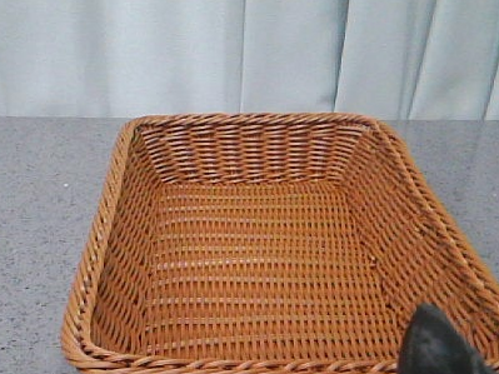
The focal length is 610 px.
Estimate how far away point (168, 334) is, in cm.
39.9
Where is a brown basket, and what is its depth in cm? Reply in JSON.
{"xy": [265, 250], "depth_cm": 48.2}
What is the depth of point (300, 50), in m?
0.709
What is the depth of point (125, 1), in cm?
68.3
